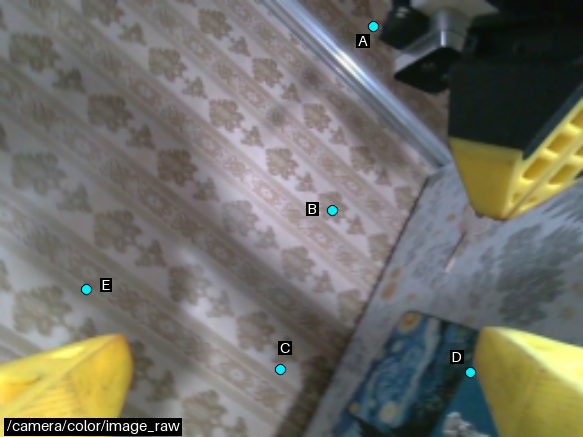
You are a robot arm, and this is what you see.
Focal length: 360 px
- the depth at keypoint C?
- Close to 593 mm.
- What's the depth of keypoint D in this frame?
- Somewhere near 318 mm.
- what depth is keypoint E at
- Keypoint E sits about 508 mm away.
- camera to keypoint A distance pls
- It's roughly 703 mm from the lens.
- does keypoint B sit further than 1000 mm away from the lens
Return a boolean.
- False
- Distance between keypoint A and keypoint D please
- 650 mm
